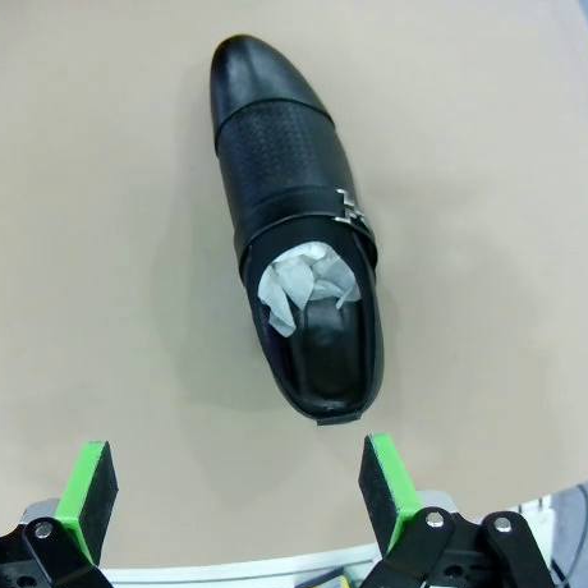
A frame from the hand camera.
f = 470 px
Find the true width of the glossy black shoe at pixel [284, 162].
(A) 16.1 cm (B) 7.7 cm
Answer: B
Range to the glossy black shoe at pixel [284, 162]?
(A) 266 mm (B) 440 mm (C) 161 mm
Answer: A
